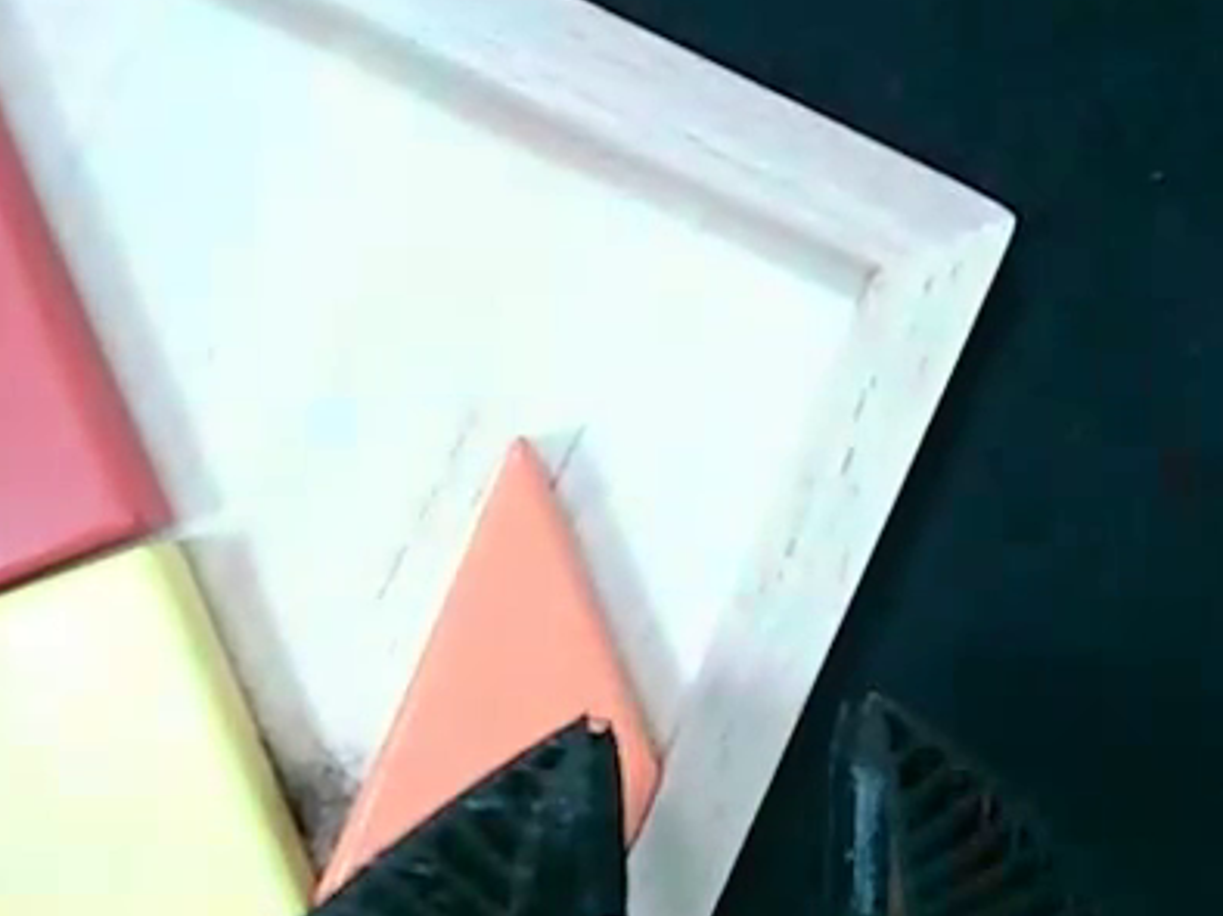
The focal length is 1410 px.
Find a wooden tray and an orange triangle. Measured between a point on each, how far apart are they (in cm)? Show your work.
Wooden tray: pixel (392, 209), depth ≈ 13.9 cm
Orange triangle: pixel (523, 659), depth ≈ 14.0 cm
Gap in the image plane ≈ 4.6 cm
Depth gap = 14.0 − 13.9 = 0.1 cm
Total distance = √(gap in the image plane² + depth gap²) = √(4.6² + 0.1²) = 4.6 cm
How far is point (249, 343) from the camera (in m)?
0.140
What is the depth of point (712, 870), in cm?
14.2
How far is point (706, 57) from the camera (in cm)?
14.1
